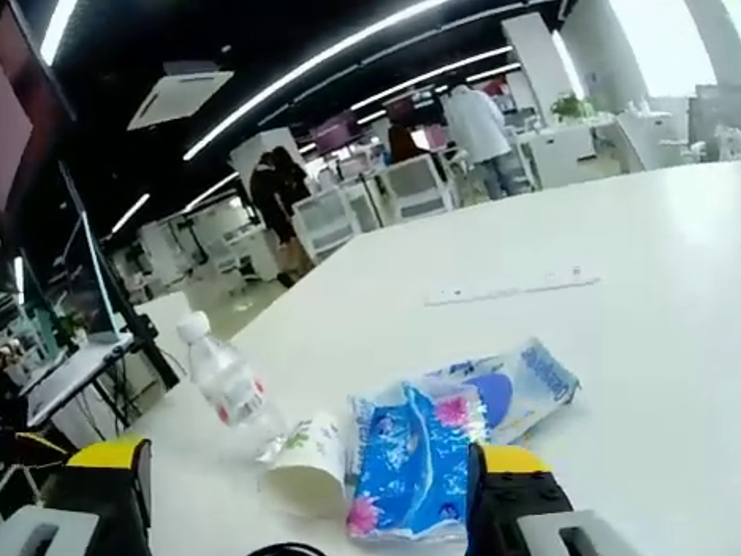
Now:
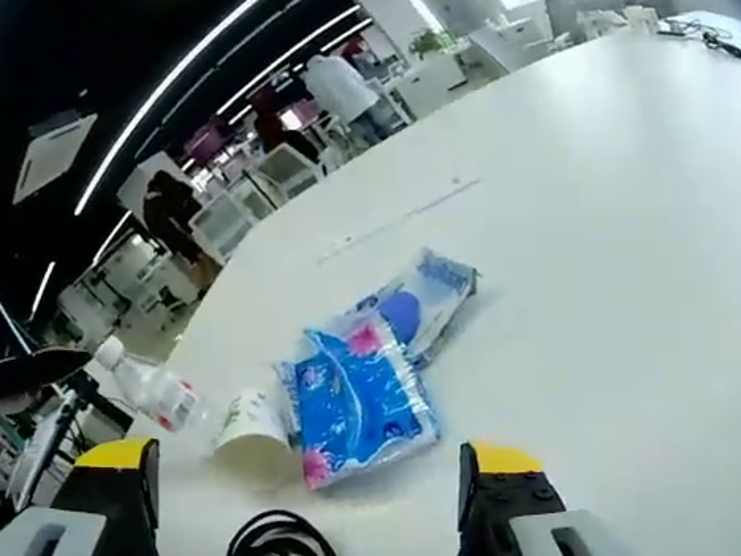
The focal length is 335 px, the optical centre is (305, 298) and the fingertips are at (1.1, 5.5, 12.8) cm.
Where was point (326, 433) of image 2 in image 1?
[385, 488]
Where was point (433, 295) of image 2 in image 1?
[529, 389]
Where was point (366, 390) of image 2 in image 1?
[440, 463]
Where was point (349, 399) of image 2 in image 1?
[422, 467]
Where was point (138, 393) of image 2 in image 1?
[206, 374]
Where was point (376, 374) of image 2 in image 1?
[452, 448]
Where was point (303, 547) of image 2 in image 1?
out of view
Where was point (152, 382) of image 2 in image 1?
[226, 372]
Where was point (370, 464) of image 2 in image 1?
[421, 539]
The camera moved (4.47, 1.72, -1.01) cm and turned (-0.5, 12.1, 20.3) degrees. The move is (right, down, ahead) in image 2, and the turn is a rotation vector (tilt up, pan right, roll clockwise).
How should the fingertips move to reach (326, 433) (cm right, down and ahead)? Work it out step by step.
Match in image 1: (385, 488)
Lens distortion: too large to triangulate
Depth: about 24.9 cm
Right of the camera: about 1.7 cm
Down from the camera: about 10.6 cm
From the fingertips = (right, down, depth) - fingertips = (1.7, 10.6, 24.9) - (1.1, 5.5, 12.8) = (0.6, 5.1, 12.1) cm
If I closed now, would that point be between the fingertips? no
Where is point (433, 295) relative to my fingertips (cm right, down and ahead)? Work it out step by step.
Match in image 1: (529, 389)
Lens distortion: too large to triangulate
Depth: about 29.6 cm
Right of the camera: about 11.9 cm
Down from the camera: about -0.3 cm
From the fingertips = (right, down, depth) - fingertips = (11.9, -0.3, 29.6) - (1.1, 5.5, 12.8) = (10.8, -5.8, 16.8) cm
If I closed now, would that point be between the fingertips? no
